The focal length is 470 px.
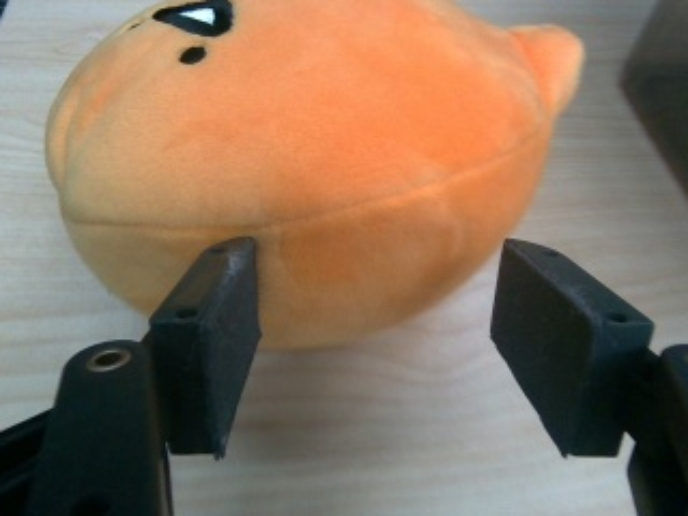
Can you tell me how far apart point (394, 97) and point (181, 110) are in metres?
0.053

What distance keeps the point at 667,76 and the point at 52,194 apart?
325 mm

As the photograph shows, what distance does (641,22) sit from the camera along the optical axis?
0.296m

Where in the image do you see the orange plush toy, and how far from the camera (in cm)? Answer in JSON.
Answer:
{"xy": [310, 162], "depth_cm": 11.3}

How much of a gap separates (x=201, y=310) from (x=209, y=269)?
0.56 inches

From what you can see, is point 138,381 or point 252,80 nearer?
point 138,381

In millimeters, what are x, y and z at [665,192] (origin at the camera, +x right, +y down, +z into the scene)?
(151, -31, 221)

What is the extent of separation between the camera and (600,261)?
0.649 feet

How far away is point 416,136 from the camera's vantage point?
0.116 metres

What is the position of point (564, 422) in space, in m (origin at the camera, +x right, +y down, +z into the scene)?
(0.038, 0.029, 0.082)

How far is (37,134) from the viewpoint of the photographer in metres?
0.211

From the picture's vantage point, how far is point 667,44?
0.931ft

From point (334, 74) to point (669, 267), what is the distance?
0.174 m

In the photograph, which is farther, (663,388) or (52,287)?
(52,287)

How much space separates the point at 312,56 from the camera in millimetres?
104

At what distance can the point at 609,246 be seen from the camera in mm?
202

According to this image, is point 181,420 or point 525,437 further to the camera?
point 525,437

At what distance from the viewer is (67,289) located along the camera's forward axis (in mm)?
173
